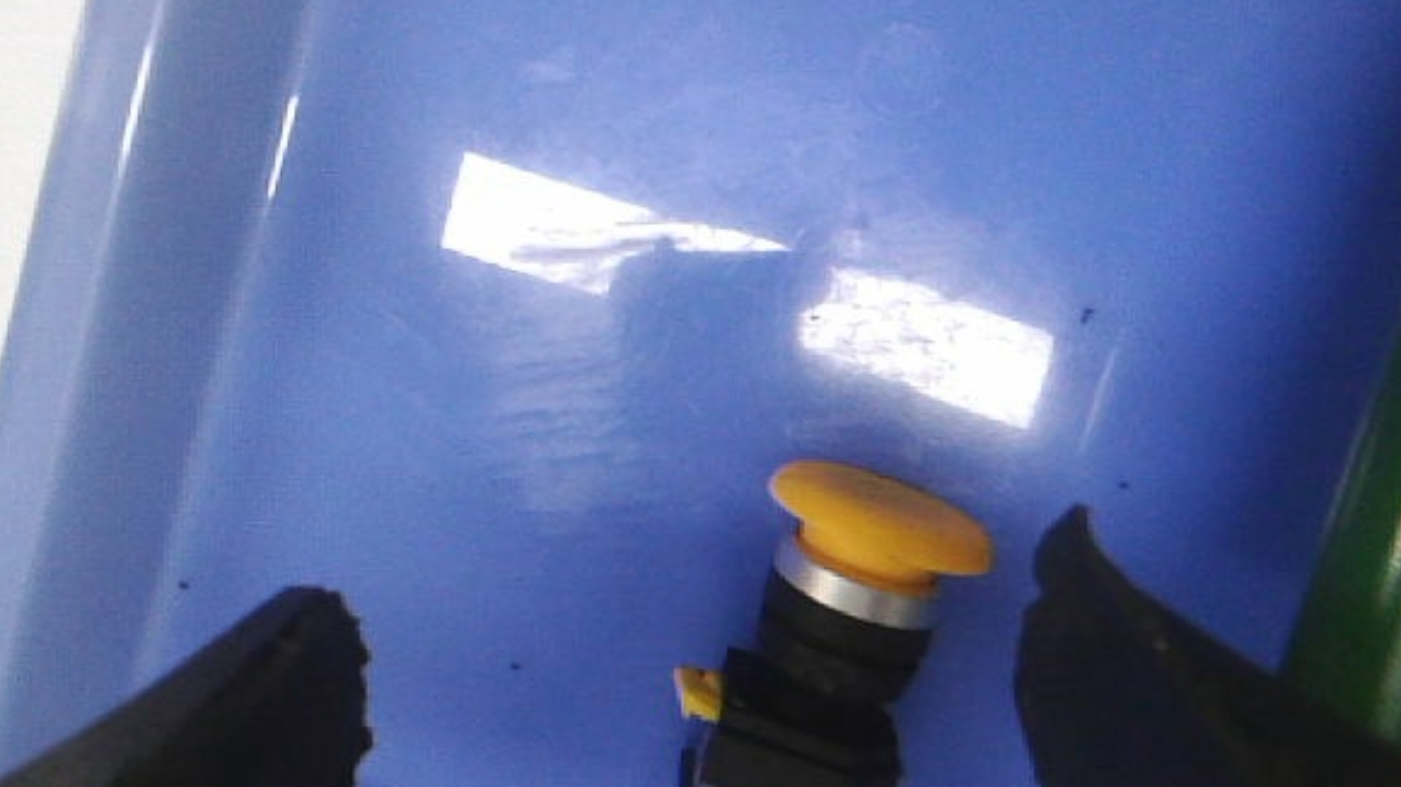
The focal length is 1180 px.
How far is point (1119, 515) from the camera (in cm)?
21.8
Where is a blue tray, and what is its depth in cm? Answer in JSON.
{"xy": [503, 206], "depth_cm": 21.8}
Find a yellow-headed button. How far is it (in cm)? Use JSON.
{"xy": [878, 532], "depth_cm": 18.7}
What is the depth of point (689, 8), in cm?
21.5
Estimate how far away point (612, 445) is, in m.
0.221
